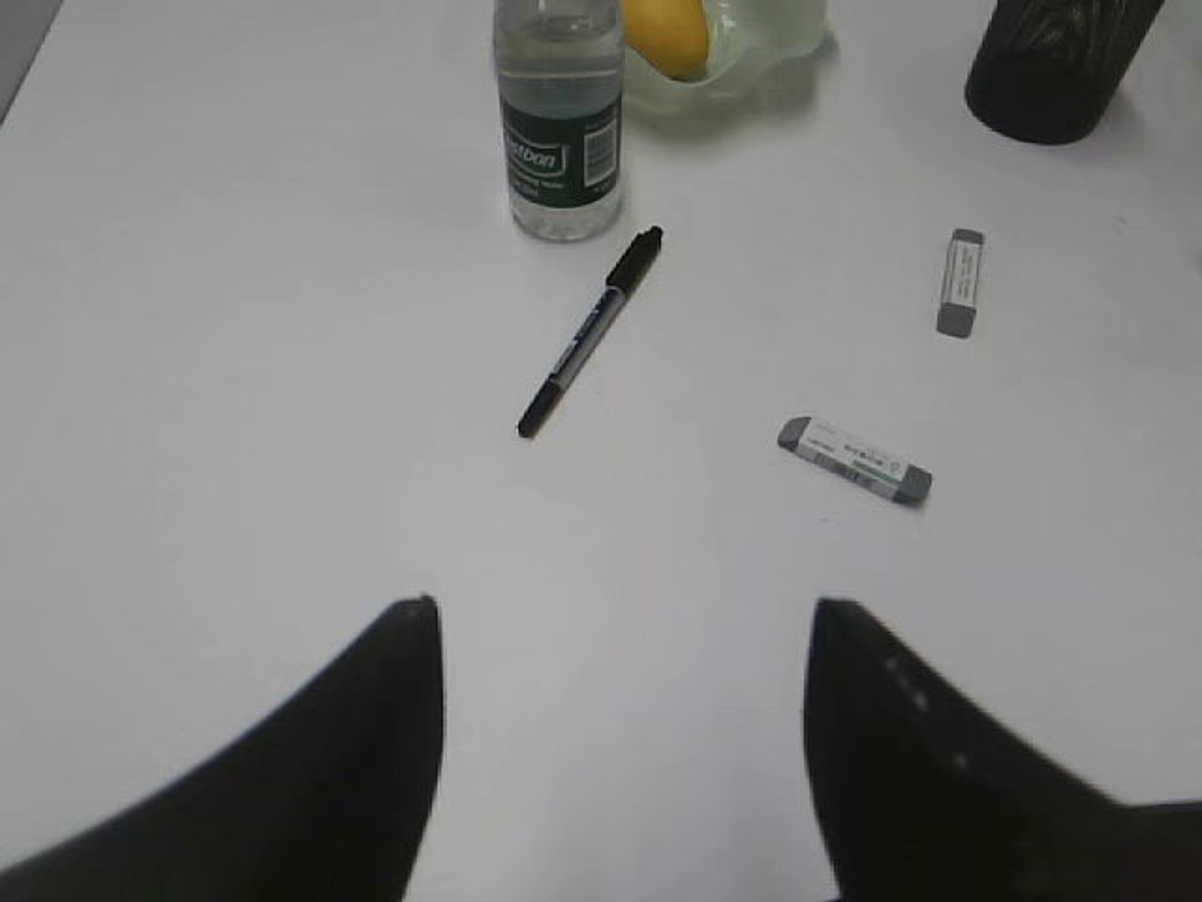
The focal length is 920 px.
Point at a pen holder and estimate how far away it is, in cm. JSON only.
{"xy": [1062, 64], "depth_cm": 48.8}
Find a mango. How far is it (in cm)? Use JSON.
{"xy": [667, 34], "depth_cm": 51.5}
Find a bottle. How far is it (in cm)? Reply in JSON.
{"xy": [558, 132], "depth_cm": 41.9}
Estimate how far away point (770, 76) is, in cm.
56.2
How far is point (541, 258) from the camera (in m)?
0.47
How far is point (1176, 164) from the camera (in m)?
0.52
